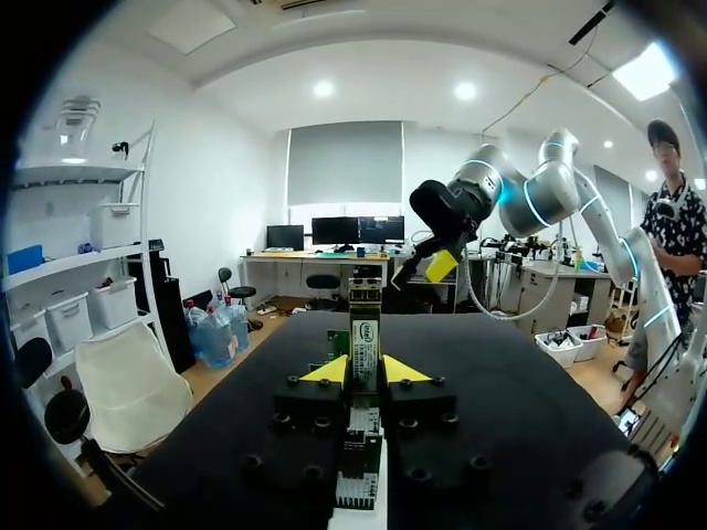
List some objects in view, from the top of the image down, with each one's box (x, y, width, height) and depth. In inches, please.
1. gray window blind: [287, 121, 115, 84]; 114.5 in
2. black computer monitor: [312, 216, 47, 29]; 115.2 in
3. black computer monitor: [359, 216, 45, 29]; 112.8 in
4. black computer monitor: [266, 225, 38, 26]; 124.9 in
5. black office chair: [218, 267, 45, 64]; 83.3 in
6. black office chair: [305, 274, 35, 37]; 85.9 in
7. clear plastic water bottle: [225, 296, 25, 56]; 67.8 in
8. clear plastic water bottle: [199, 305, 37, 64]; 58.1 in

